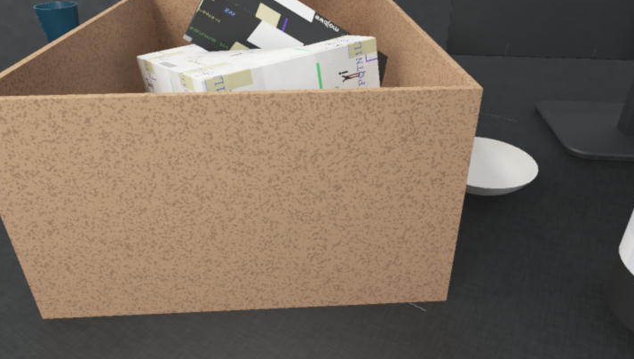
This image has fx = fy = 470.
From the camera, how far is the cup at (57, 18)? 89.4 cm.
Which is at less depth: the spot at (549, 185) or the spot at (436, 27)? The spot at (549, 185).
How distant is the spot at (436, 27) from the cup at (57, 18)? 81.3 cm.
